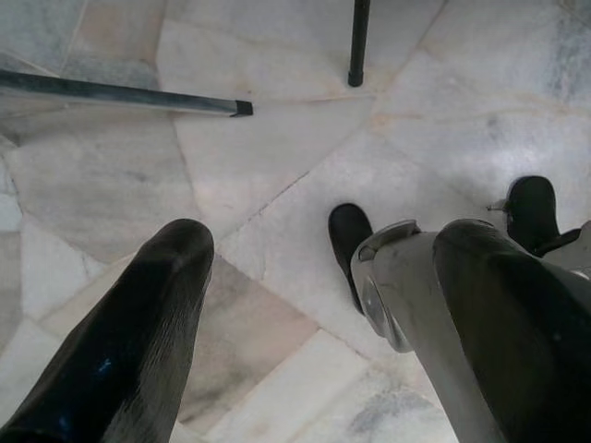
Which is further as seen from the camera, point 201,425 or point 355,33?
point 201,425

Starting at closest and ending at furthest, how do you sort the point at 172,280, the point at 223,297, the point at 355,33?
the point at 172,280, the point at 355,33, the point at 223,297

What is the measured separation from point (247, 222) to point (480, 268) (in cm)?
52.9

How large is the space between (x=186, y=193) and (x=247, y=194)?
98 millimetres

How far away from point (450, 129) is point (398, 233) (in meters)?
0.345

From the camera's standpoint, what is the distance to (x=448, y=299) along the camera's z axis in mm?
97

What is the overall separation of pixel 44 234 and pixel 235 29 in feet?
1.490

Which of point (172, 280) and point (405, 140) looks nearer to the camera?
point (172, 280)

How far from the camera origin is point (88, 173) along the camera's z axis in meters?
0.588

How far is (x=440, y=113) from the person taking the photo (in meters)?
0.571

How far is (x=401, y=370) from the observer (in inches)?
24.08

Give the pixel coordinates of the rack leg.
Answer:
(121, 93)

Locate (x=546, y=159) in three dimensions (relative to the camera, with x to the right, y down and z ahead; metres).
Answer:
(0.394, -0.104, 0.570)

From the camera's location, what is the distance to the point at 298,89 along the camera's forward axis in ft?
1.873

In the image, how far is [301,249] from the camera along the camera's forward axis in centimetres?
59.6

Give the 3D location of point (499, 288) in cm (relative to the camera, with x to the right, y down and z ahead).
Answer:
(4.0, 1.2, 7.1)

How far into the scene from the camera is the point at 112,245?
0.597 m

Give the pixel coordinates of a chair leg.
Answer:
(359, 41)

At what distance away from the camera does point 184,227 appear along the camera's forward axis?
93mm
